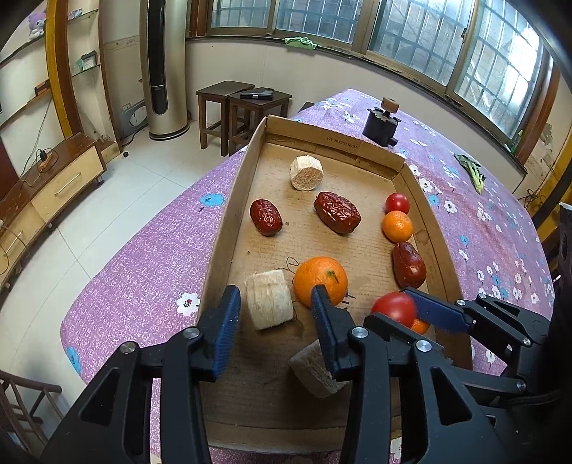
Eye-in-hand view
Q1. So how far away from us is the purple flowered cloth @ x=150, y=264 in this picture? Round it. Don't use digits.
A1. fifteen centimetres

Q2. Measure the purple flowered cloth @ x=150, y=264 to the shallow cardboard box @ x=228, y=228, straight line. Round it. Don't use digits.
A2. seven centimetres

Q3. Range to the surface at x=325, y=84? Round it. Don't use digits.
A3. one hundred thirteen centimetres

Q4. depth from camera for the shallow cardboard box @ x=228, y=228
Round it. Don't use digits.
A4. fifteen centimetres

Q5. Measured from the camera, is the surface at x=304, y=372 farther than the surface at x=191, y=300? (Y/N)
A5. N

